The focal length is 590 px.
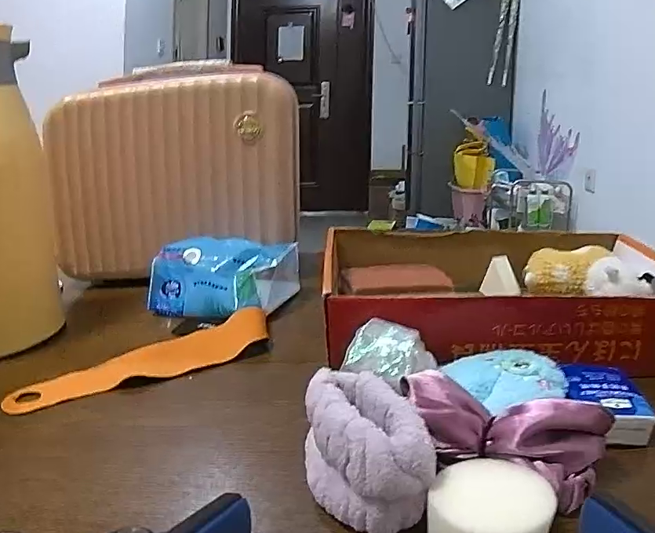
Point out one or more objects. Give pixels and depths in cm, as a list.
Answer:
- lilac headband (365,452): 25.1 cm
- white foam puck (490,520): 22.6 cm

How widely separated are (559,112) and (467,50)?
89.2 centimetres

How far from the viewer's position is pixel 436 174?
3169 millimetres

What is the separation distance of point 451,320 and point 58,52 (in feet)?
9.43

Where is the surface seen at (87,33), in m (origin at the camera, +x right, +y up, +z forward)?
(-1.207, 1.173, 2.572)

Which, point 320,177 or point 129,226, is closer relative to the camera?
point 129,226

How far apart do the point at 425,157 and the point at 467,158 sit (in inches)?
15.23

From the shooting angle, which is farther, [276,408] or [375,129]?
[375,129]

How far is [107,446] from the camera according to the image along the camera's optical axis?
0.35m

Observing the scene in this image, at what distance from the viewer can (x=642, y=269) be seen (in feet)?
1.76

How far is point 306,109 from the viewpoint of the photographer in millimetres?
4804

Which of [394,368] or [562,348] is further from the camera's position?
[562,348]

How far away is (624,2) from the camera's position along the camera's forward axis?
1587mm

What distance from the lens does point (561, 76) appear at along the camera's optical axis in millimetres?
2253

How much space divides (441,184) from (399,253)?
2669 millimetres

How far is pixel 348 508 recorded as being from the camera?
260 millimetres

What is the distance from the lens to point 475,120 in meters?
2.95

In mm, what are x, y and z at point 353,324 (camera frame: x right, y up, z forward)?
(17, -39, 397)
